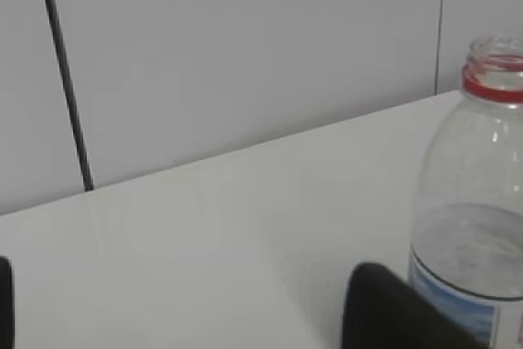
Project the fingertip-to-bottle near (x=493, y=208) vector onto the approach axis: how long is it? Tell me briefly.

Approximately 5.3 in.

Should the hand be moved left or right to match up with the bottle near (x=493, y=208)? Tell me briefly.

Right for the bottle near (x=493, y=208).

